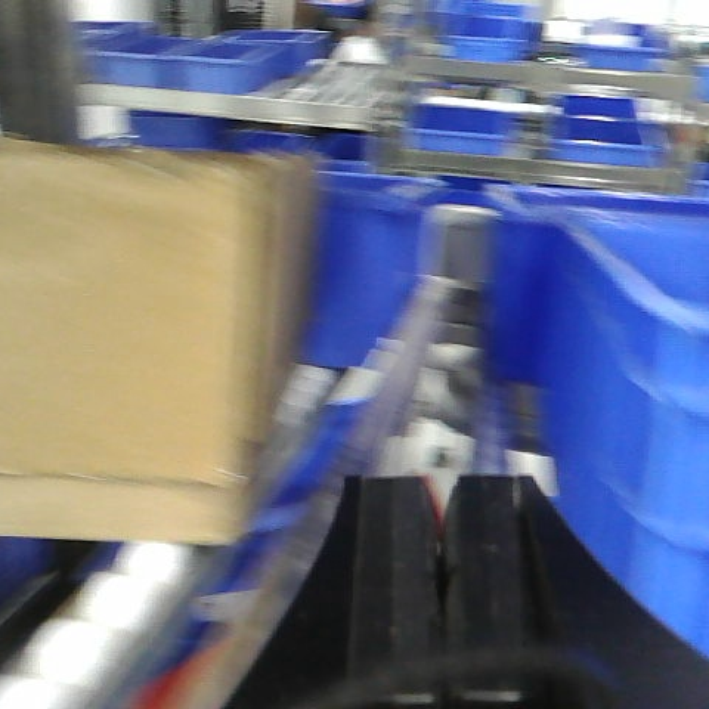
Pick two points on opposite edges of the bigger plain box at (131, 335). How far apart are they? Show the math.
Real size ≈ 20.2 cm
Opposite edges: (122, 538), (140, 150)
Size in the image = sqrt((140 - 122)^2 + (538 - 150)^2) = 388 px
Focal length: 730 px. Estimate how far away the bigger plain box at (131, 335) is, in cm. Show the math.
Distance from the camera = focal length * real size / size in the image = 730 * 20.2 / 388 = 38.0 cm
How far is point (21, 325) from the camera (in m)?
0.359
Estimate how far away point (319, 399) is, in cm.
64.1
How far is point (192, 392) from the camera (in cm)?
36.7
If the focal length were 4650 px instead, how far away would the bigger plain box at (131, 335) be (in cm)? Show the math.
Distance from the camera = focal length * real size / size in the image = 4650 * 20.2 / 388 = 242.1 cm
